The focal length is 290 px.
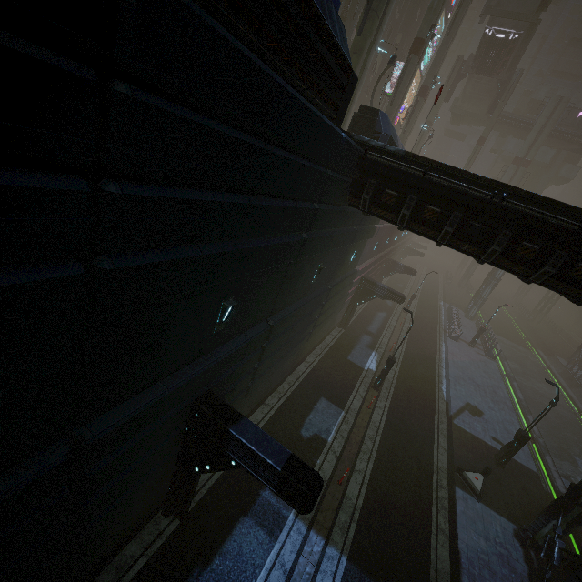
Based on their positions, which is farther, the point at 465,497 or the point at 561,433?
the point at 561,433

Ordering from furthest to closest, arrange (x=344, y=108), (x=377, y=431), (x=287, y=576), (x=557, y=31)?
(x=557, y=31), (x=377, y=431), (x=287, y=576), (x=344, y=108)

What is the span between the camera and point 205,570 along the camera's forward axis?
8305 millimetres

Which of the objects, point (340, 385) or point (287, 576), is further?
point (340, 385)

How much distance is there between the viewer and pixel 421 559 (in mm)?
10562

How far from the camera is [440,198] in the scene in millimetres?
8500

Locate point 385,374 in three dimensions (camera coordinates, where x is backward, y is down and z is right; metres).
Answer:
(-18.06, 5.16, 5.84)

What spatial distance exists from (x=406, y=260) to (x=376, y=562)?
6282 centimetres

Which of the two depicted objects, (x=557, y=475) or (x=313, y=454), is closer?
(x=313, y=454)

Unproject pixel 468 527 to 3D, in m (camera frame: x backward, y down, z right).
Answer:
(-12.33, 10.04, 7.53)

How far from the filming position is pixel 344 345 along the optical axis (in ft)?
73.4

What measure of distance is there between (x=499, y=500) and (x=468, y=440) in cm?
349

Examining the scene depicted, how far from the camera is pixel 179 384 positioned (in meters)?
6.34

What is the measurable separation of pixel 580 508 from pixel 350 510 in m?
8.92

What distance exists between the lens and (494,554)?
1169 cm

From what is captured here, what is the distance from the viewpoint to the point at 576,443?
23.5 m

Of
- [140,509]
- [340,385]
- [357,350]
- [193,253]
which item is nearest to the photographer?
[193,253]

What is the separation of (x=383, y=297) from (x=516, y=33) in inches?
1411

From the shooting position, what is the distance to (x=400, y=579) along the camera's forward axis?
32.1 feet

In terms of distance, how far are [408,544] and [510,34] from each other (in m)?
48.4

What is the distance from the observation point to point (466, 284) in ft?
195

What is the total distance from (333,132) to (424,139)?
44.5 meters

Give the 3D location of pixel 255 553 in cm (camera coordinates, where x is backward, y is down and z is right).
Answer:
(-905, 816, -109)
